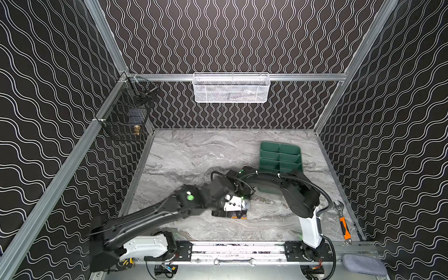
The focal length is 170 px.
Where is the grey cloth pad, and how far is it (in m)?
(360, 264), 0.705 m
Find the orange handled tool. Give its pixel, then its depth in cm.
(343, 224), 82.2 cm
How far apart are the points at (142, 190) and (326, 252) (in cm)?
93.5
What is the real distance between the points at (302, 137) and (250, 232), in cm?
73.3
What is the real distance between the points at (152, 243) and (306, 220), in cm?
51.0
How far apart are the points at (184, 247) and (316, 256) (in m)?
0.54
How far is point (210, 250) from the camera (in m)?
0.77
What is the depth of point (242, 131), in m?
1.23
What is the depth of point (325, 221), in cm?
84.3
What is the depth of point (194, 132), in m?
1.22
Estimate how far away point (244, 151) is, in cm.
111.0
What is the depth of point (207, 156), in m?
1.09
